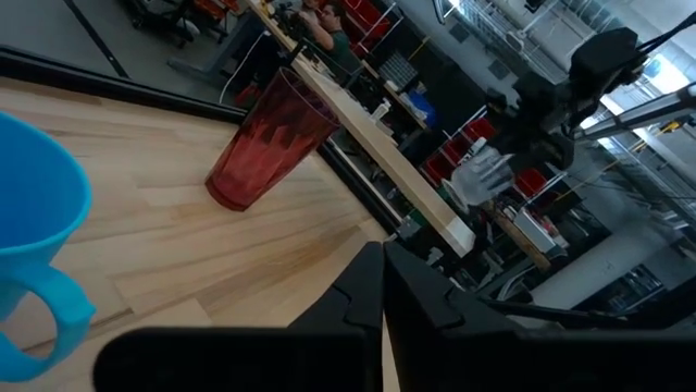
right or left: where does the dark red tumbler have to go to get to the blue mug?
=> Left.
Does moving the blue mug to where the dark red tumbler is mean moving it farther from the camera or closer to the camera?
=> Farther.
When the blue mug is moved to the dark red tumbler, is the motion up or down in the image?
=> Up.
